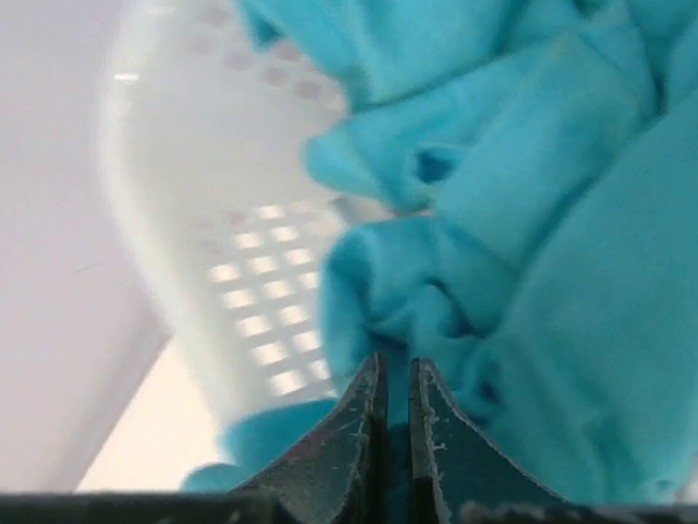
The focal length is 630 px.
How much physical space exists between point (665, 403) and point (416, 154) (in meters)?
0.10

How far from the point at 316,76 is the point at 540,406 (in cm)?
14.3

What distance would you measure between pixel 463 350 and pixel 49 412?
348 mm

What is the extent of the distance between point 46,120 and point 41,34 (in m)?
0.04

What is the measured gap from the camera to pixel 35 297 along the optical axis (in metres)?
0.33

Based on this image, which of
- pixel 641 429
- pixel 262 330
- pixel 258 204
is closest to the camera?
pixel 641 429

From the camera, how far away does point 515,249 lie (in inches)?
5.99

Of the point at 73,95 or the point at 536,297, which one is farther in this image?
the point at 73,95

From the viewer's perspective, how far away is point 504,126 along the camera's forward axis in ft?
0.50

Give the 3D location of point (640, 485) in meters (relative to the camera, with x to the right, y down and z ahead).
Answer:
(0.060, 0.046, 0.122)

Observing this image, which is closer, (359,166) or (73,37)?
(359,166)

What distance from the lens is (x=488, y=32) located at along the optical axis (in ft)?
0.58

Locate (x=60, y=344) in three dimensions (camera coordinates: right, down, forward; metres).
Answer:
(-0.158, 0.046, 0.368)

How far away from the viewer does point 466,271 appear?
0.16 metres

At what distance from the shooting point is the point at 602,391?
0.13 metres

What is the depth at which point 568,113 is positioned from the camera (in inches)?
5.84

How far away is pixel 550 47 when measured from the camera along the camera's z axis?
159 millimetres

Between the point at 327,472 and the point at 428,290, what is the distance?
0.274ft

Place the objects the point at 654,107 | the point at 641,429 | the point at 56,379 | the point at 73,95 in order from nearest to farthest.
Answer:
the point at 641,429 → the point at 654,107 → the point at 73,95 → the point at 56,379

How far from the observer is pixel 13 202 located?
276 millimetres

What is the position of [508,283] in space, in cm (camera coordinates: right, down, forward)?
(4.0, 0.5, 15.3)

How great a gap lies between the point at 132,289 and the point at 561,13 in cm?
27.3

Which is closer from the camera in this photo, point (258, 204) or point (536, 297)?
point (536, 297)
